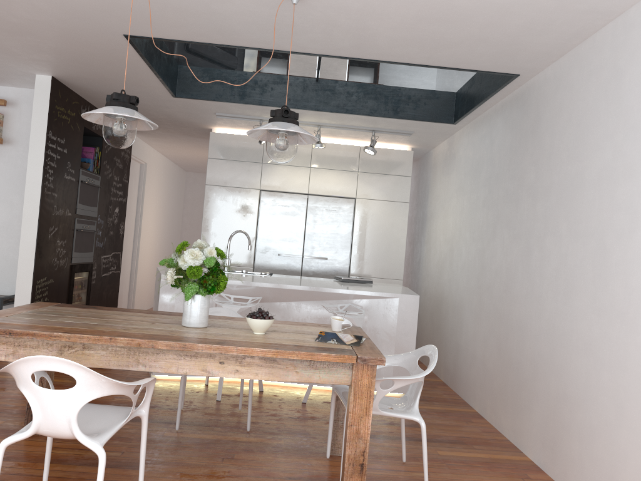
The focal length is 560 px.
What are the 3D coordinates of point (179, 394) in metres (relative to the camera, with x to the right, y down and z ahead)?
(-0.86, 0.94, 3.39)

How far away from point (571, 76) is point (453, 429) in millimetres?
2445

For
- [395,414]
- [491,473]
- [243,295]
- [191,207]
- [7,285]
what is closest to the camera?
[395,414]

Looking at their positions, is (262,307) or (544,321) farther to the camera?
(262,307)

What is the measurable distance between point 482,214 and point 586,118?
1659 mm

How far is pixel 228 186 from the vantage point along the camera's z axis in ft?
21.2

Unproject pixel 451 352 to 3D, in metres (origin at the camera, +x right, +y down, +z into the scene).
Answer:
(1.24, 1.06, 5.24)

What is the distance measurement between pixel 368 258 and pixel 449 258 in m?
1.18

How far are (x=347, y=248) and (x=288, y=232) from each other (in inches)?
28.5

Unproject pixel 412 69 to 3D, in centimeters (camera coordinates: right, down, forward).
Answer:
(80, -148, 483)

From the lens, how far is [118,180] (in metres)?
6.91

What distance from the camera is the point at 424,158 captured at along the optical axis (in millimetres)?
7133

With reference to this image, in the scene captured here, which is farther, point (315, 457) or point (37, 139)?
point (37, 139)

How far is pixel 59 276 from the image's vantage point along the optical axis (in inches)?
213

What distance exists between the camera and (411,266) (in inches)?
289

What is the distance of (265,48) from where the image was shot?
3.76m

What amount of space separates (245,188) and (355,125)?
154 centimetres

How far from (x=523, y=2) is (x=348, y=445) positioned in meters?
2.31

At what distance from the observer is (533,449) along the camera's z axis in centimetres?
340

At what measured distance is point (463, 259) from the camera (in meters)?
5.12

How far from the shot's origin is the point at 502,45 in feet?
11.0

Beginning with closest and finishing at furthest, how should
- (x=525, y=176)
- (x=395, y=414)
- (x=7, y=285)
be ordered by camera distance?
(x=395, y=414)
(x=525, y=176)
(x=7, y=285)

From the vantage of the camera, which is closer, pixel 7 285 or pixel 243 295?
pixel 243 295
